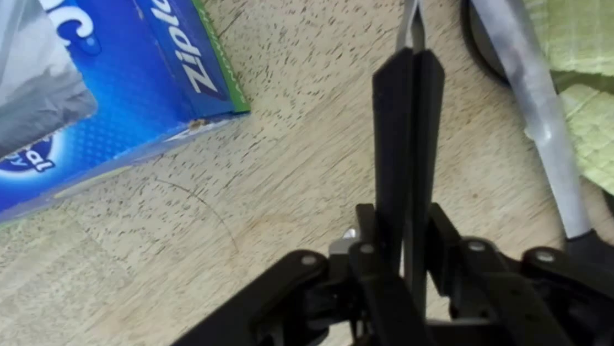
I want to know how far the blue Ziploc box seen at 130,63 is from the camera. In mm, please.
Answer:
163 millimetres.
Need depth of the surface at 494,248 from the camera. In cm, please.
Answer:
12.3 centimetres.
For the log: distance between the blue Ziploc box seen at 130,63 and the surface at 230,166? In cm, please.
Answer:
9.4 centimetres.
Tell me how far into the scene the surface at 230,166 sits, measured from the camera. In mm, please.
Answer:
245 millimetres.
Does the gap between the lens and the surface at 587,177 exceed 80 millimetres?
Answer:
Yes.
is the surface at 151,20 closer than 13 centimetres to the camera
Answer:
No.
